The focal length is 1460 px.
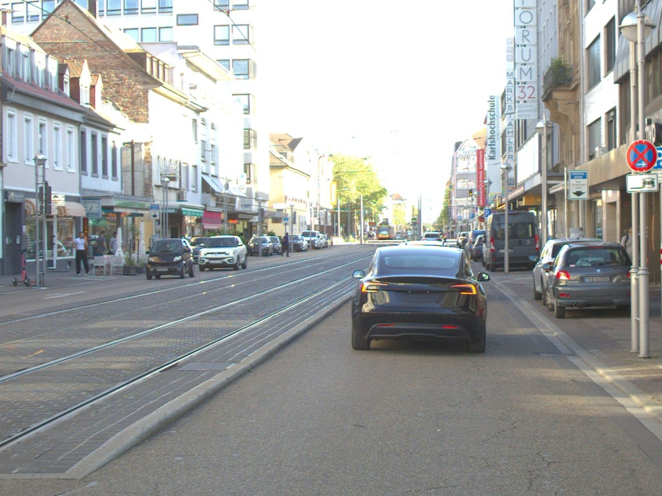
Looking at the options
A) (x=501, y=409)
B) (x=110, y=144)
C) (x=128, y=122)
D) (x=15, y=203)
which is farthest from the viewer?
(x=128, y=122)

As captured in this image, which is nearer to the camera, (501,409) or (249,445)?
(249,445)

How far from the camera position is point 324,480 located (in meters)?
9.43

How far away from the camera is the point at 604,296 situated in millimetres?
27096

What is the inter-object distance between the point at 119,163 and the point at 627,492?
67.7 meters

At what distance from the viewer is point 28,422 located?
12062 mm

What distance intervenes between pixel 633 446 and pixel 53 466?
4567 millimetres

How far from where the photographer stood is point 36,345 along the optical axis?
2068 cm

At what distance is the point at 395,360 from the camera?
1889 centimetres

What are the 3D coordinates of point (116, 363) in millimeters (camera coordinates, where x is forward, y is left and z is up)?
(17577, 2589, -1384)

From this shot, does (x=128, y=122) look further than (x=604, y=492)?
Yes

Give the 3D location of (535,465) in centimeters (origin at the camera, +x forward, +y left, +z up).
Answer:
(1038, -146, -153)

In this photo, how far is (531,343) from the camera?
22.7 m

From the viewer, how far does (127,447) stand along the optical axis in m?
10.3

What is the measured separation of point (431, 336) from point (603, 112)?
134 feet

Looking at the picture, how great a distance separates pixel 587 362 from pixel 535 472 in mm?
9654

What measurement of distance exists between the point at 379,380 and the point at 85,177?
5331cm

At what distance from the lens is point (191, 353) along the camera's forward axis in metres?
19.1

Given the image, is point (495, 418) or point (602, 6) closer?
point (495, 418)

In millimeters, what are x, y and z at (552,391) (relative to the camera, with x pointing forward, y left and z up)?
(15527, -2355, -1514)

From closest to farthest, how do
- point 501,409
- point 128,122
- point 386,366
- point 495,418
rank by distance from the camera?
point 495,418
point 501,409
point 386,366
point 128,122

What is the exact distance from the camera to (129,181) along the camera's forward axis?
7750cm

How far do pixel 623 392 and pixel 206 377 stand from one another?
444cm
